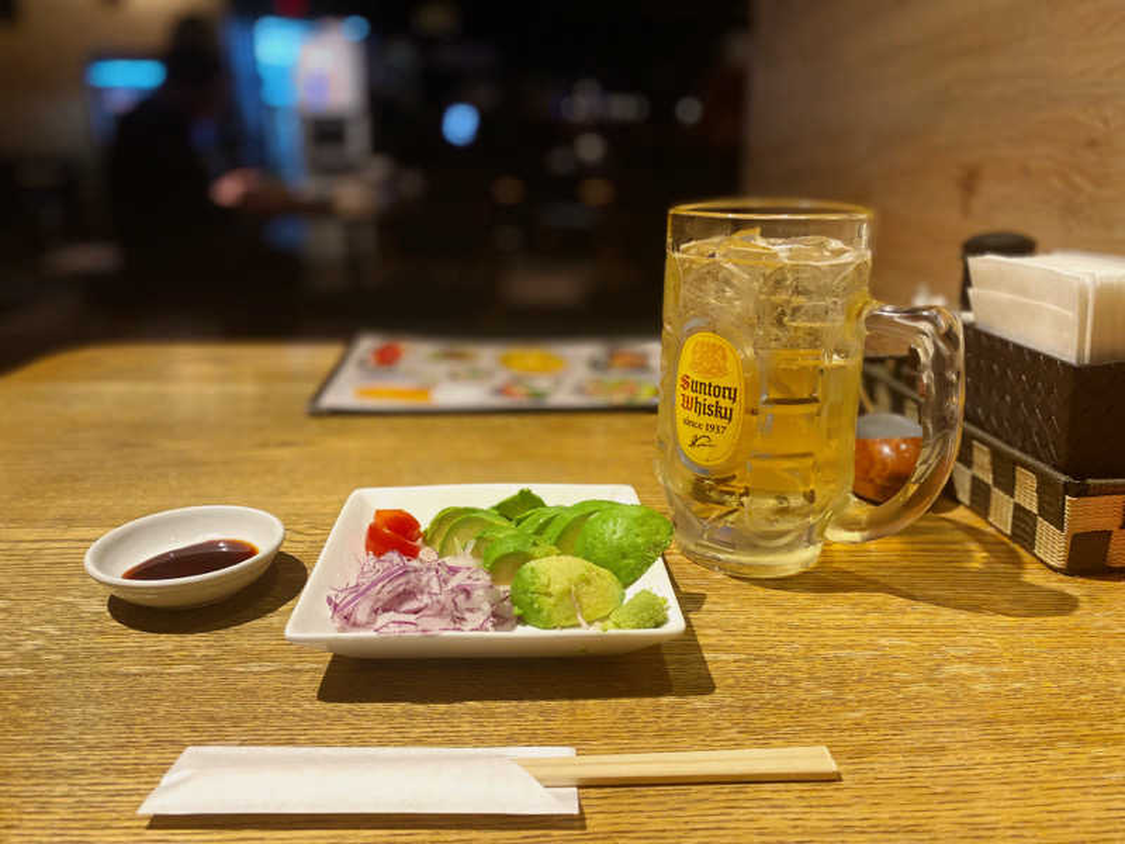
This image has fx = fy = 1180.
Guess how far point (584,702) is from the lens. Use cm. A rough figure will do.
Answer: 38 cm
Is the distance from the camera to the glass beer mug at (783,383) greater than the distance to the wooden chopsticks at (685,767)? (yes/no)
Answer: yes
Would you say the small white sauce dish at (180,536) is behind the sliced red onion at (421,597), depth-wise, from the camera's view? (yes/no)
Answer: yes
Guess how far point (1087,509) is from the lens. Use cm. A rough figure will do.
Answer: 45 cm
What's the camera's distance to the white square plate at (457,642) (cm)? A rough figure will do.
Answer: 38 cm
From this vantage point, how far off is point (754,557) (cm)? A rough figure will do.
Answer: 45 cm
